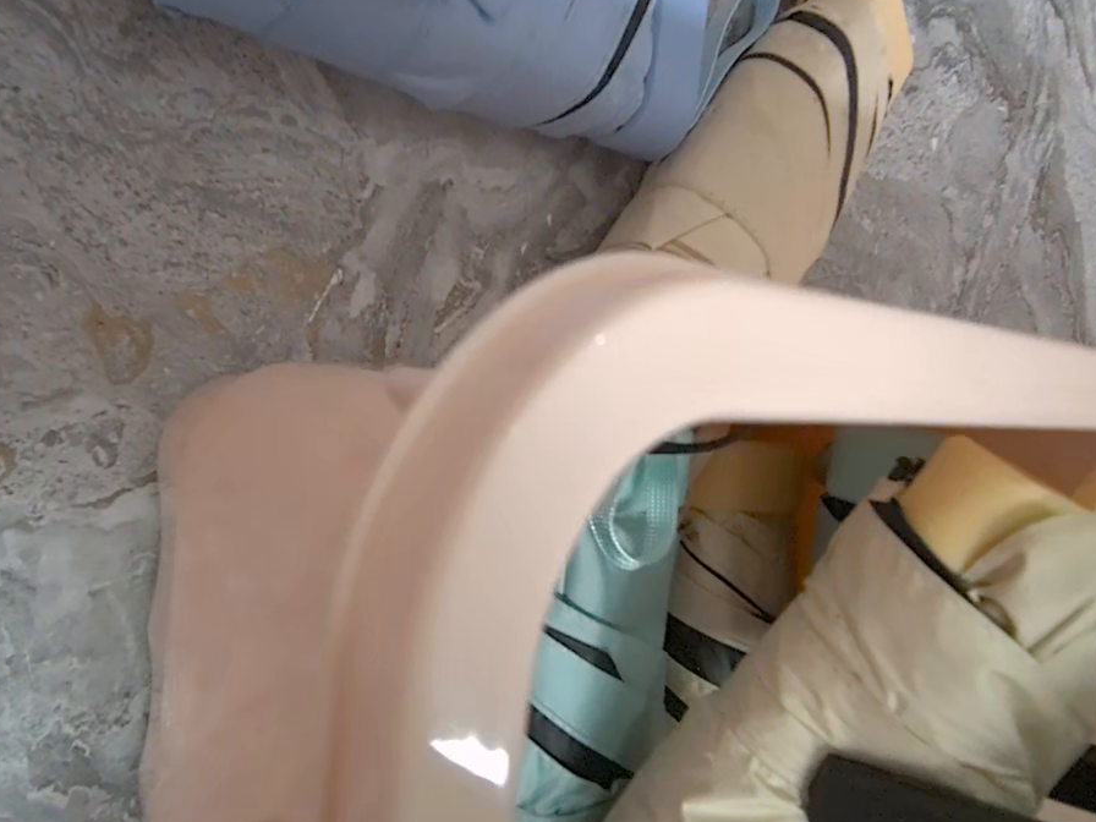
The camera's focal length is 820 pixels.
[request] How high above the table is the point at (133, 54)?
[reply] approximately 0.0 cm
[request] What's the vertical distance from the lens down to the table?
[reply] approximately 18.7 cm
